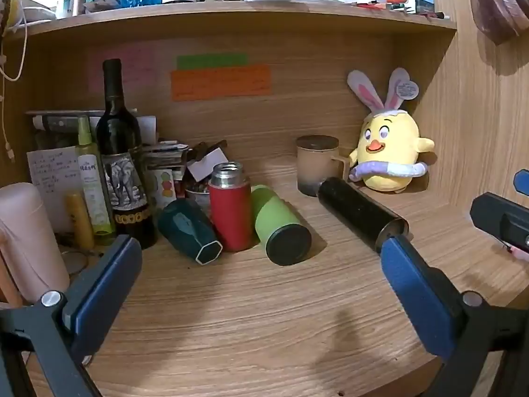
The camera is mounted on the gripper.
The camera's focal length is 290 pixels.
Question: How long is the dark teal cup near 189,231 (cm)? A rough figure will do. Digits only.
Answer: 11

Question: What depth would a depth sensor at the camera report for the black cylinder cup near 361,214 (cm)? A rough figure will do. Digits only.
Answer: 41

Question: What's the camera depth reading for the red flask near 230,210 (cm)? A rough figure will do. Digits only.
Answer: 40

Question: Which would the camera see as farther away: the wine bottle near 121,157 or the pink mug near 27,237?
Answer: wine bottle

